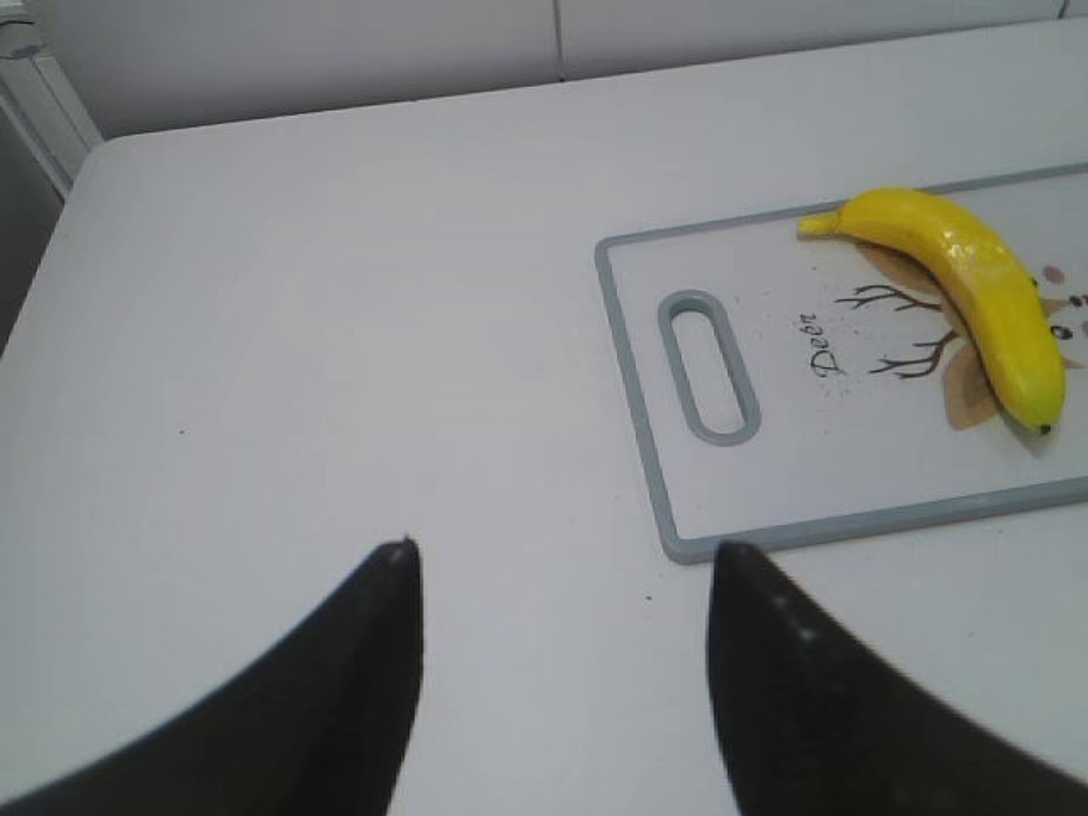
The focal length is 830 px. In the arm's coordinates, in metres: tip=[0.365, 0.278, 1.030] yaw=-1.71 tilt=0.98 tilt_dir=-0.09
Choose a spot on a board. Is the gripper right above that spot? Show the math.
Board: pixel (680, 504)
Where the gripper would land: below the image
Gap right in the image ≈ 0.044 m
Gap up in the image ≈ 0.152 m
Image right, in the arm's axes = (cos(yaw), sin(yaw)) = (cos(-1.71), sin(-1.71)) = (-0.139, -0.990)
Image up, in the arm's axes = (-sin(yaw), cos(yaw)) = (0.990, -0.139)
Move = gap right * image right + gap up * image up = 0.044 * (-0.139, -0.990) + 0.152 * (0.990, -0.139) = (0.144, -0.065) m
New position = tip + move = (0.365, 0.278) + (0.144, -0.065) = (0.509, 0.213) m
Length of the move = sqrt(0.144^2 + (-0.065)^2) = 0.158 m
Lined up (within 0.02 m)? 0.158 >= 0.02, so no
